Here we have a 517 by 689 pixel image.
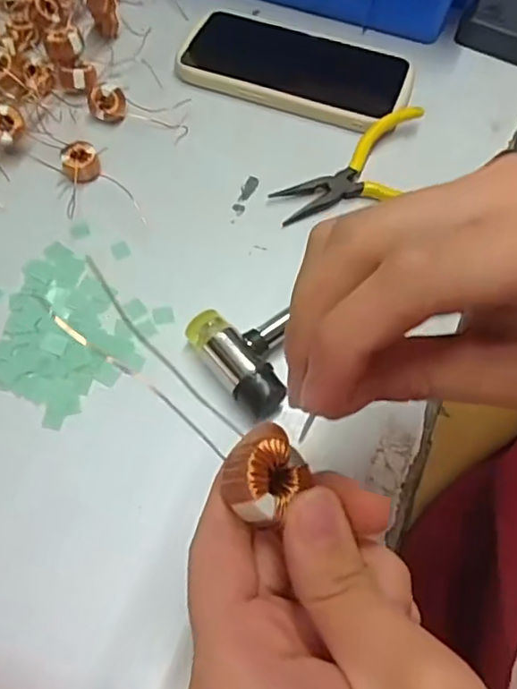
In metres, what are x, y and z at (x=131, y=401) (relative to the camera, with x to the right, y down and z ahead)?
(-0.066, 0.029, 0.301)

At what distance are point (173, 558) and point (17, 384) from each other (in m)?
0.12

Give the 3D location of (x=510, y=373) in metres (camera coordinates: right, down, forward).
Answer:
(0.067, 0.007, 0.161)

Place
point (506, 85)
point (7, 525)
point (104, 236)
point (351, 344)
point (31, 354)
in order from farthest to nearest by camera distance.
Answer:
point (506, 85) → point (104, 236) → point (31, 354) → point (7, 525) → point (351, 344)

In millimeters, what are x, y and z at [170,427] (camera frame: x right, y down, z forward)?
(-46, 42, 299)

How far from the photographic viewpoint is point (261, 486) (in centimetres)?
16.1

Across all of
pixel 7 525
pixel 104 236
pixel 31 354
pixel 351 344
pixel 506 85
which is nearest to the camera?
pixel 351 344

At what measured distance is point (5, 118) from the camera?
34.2 cm

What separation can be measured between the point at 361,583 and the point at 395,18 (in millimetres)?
432

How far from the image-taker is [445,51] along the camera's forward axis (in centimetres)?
45.2

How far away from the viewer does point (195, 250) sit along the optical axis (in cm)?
35.0

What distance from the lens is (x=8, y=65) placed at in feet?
1.15

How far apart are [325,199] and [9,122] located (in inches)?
8.00

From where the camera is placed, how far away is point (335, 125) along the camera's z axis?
0.40m

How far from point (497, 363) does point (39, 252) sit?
0.27 meters

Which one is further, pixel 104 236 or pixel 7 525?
pixel 104 236

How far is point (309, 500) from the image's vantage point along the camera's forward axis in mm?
160

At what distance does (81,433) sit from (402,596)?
0.18m

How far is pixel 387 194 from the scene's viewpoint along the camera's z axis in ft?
1.20

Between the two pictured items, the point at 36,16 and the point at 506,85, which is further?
the point at 506,85

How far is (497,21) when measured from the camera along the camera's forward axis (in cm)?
43.9

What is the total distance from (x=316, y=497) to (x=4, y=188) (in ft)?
0.96
